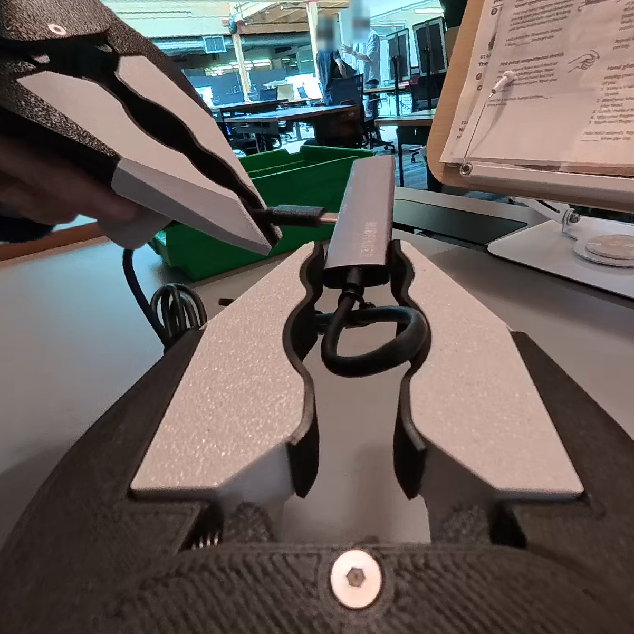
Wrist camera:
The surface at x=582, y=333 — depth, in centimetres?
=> 30.1cm or so.
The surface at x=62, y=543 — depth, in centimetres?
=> 6.3cm or so.
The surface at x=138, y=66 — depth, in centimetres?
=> 18.5cm or so.
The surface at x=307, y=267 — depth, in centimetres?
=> 11.8cm or so.
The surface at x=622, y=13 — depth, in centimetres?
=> 28.1cm or so.
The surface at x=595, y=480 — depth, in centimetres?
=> 6.3cm or so.
